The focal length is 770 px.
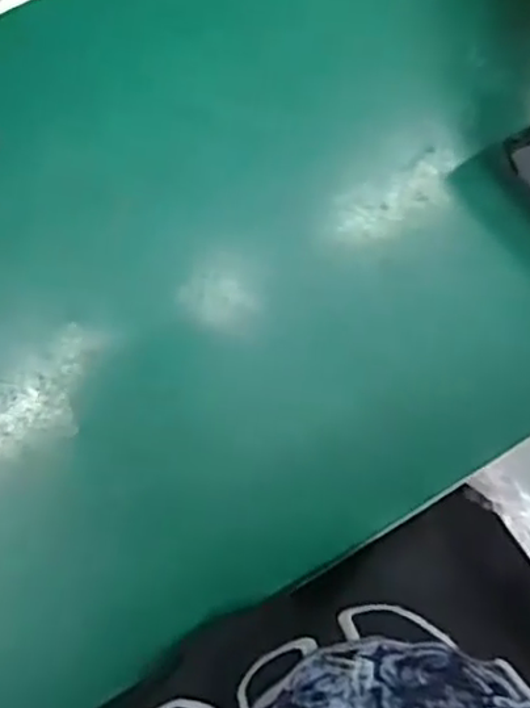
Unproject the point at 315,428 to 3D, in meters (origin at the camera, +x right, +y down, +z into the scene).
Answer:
(0.024, 0.035, 0.395)

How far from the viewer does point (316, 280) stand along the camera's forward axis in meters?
0.40

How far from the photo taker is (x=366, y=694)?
0.856ft

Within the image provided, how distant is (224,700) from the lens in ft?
0.97

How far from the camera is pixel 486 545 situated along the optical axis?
462mm

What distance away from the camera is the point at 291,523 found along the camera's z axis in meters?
0.39

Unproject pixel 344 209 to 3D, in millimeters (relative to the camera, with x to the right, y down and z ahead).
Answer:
(40, -75, 391)

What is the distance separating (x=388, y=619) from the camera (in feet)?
0.99

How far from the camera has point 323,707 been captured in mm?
261

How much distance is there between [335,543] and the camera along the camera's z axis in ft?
1.26

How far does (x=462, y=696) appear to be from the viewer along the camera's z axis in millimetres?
265

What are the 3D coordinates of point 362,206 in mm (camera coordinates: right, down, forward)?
(49, -76, 390)
